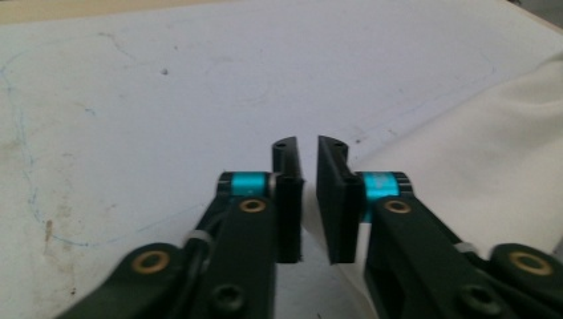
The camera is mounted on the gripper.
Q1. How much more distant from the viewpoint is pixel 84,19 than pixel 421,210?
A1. about 169 mm

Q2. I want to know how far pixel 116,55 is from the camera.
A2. about 219 mm

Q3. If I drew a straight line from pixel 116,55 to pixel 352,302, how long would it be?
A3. about 233 mm

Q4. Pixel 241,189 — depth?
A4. about 85 mm

